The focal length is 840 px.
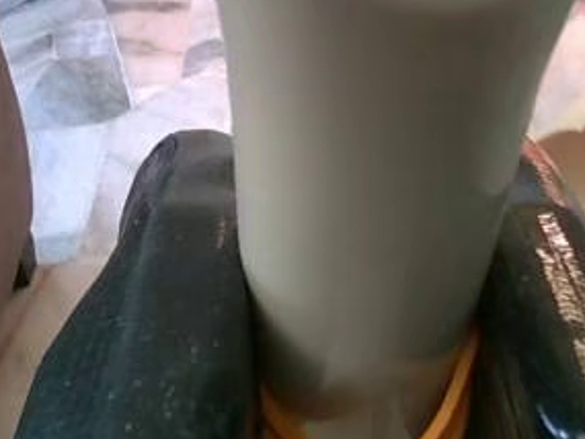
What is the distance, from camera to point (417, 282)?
0.207 ft

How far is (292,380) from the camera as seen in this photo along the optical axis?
0.233 feet

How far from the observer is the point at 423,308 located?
6.5 centimetres

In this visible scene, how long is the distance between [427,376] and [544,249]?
0.014 metres

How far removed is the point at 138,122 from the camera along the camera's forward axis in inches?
59.50

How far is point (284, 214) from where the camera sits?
0.061 meters

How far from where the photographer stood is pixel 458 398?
7.1 centimetres

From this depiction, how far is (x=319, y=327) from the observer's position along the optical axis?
0.066 metres

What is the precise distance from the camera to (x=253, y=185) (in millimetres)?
61

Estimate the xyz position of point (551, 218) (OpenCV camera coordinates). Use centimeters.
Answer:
(2.2, 0.0, 7.2)

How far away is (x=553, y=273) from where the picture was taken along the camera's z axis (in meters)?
0.066

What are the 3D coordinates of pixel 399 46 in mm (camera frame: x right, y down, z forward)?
(8, -13, 60)

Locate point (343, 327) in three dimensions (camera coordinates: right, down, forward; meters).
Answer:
(0.004, 0.008, 0.065)
